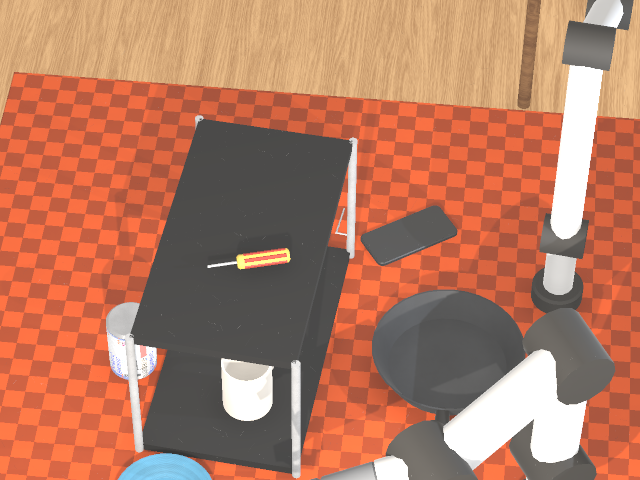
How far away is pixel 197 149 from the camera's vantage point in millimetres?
3532

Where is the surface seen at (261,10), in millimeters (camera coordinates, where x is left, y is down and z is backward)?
(133, -521, -5201)

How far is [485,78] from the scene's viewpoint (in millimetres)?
5062

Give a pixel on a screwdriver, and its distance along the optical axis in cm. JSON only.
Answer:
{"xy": [259, 259], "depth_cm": 336.0}

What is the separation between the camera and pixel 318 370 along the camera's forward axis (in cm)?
357.8

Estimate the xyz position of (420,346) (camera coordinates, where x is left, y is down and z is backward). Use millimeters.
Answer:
(-159, 168, -3624)

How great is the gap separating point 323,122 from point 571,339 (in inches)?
38.92

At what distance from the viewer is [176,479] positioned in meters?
3.454

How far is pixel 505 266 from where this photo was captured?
3739mm

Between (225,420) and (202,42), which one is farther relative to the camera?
(202,42)

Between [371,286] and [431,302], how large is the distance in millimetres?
114

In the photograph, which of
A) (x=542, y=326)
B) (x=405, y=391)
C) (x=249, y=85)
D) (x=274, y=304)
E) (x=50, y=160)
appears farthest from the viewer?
(x=249, y=85)

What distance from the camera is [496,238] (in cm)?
377.8

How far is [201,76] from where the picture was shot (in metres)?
5.062

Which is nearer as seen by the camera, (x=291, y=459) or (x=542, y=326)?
(x=542, y=326)

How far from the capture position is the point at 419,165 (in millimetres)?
3884

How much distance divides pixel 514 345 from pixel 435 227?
28.8cm

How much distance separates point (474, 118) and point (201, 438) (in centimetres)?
82.5

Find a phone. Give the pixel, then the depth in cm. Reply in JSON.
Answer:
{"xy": [408, 235], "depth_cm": 377.0}
